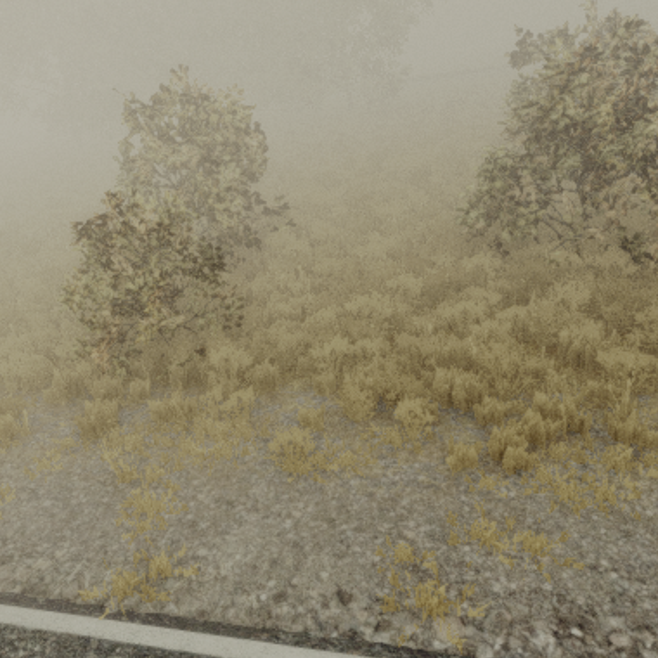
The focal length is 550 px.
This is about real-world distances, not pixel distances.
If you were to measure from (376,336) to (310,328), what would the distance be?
911 millimetres

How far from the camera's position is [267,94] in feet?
106

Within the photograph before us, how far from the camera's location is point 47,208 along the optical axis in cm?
1736

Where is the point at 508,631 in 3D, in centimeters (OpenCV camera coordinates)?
(119, 207, 395)

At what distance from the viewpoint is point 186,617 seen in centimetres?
407

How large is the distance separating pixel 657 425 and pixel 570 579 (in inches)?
90.6

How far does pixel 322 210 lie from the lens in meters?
14.5

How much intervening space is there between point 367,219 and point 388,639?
35.4 ft

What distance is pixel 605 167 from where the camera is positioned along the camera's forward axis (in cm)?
920

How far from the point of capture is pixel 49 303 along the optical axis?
10269mm

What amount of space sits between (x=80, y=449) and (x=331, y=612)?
144 inches

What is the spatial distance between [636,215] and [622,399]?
5481 millimetres

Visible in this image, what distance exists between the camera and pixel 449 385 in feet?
21.3

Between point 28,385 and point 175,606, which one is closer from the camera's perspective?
point 175,606

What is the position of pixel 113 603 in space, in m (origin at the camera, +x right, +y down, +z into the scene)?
(-1.71, 2.18, 4.11)

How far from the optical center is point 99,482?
559 centimetres

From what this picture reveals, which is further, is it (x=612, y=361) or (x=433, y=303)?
(x=433, y=303)

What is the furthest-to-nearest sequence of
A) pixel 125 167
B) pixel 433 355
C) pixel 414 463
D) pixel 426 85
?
pixel 426 85 → pixel 125 167 → pixel 433 355 → pixel 414 463

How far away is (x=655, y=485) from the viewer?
520 cm

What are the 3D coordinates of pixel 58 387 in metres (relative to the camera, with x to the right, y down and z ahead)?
(-3.70, 0.79, 7.05)

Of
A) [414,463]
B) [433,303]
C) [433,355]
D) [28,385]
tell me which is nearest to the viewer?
[414,463]

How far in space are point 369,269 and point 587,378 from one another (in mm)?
3638

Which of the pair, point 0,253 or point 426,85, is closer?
point 0,253
